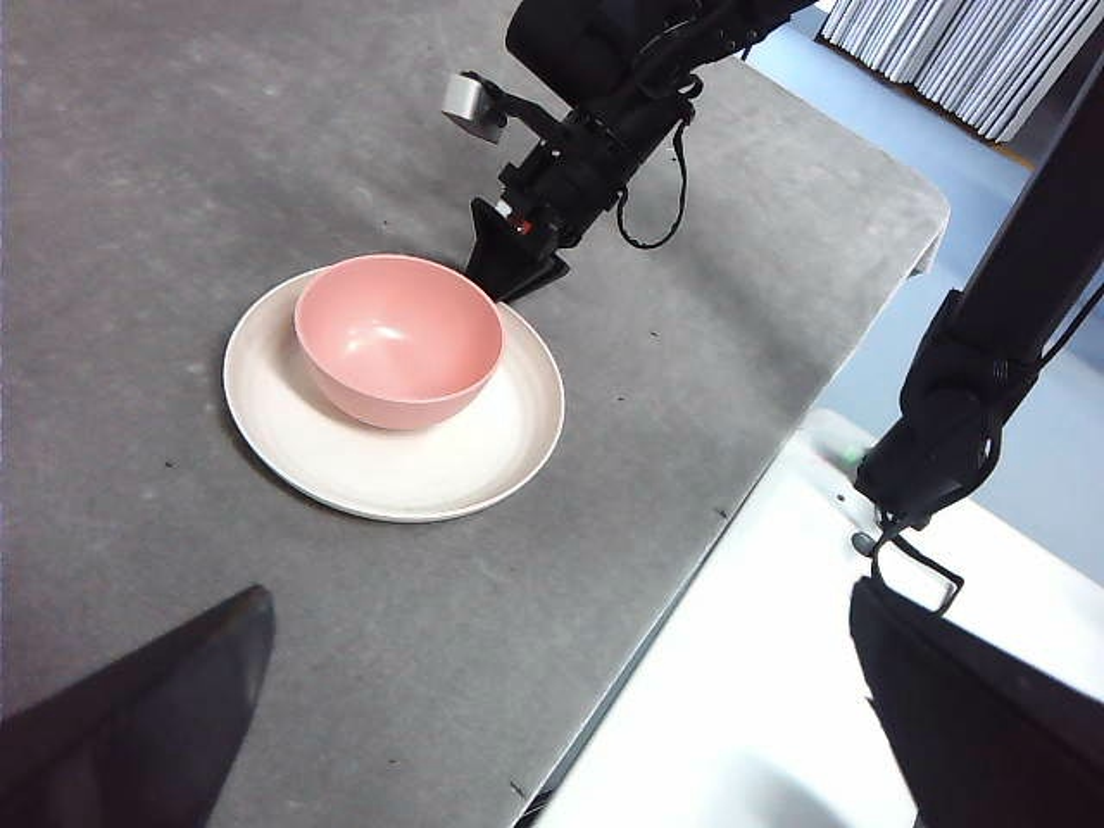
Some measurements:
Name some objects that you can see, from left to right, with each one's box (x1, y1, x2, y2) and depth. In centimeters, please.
- white plate: [224, 271, 564, 523]; 46.6 cm
- pink bowl: [295, 254, 504, 430]; 51.1 cm

